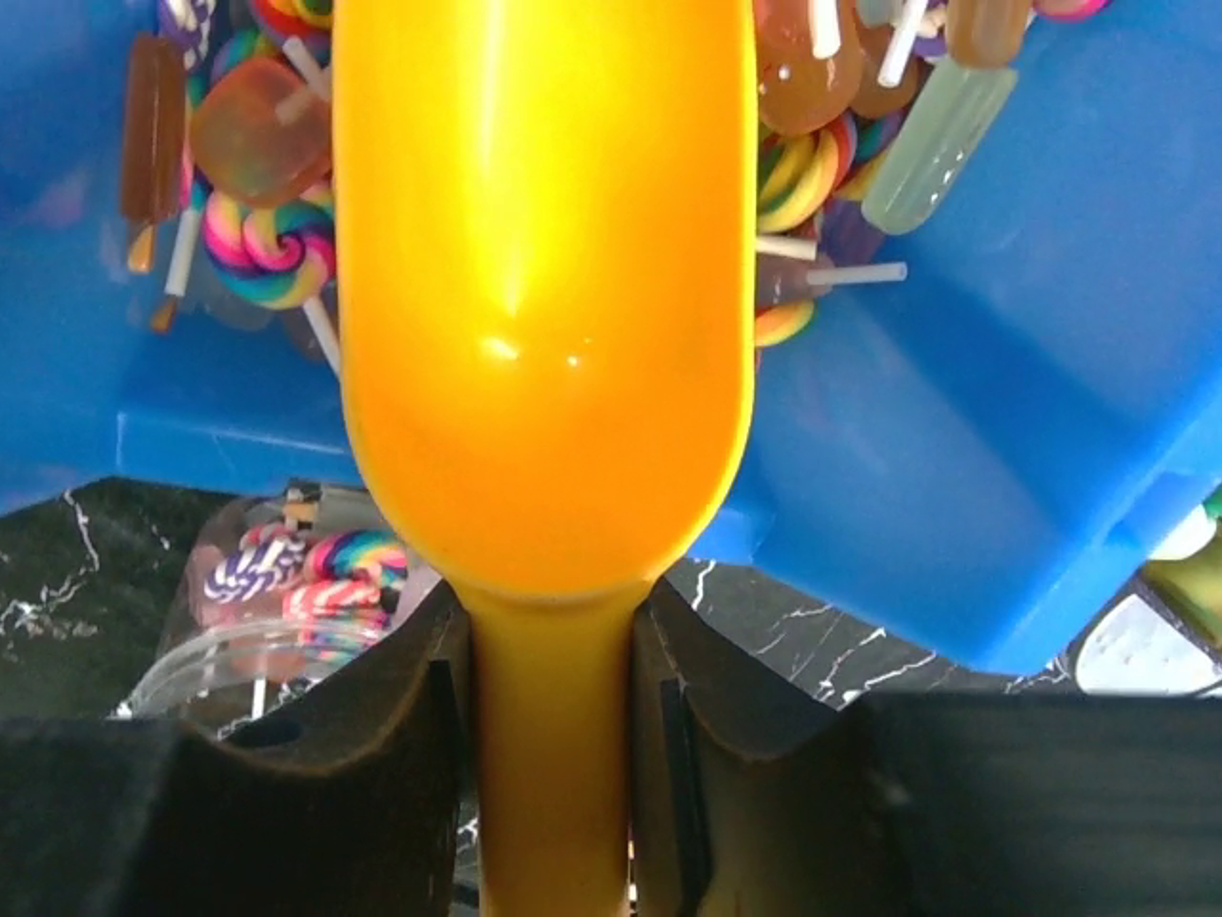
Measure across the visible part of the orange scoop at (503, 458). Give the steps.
True size ≈ 5.7 cm
Edge pixels: (356, 458), (739, 458)
Size in the image = 739 - 356 = 383 px
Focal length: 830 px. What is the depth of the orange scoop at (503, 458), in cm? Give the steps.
Depth = focal length · true size / size in the image = 830 · 5.7 / 383 = 12.4 cm
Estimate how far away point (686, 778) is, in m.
0.068
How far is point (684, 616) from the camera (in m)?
0.111
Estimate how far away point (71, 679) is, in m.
0.259
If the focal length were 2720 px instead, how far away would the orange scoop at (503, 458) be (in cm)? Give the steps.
Depth = focal length · true size / size in the image = 2720 · 5.7 / 383 = 40.5 cm
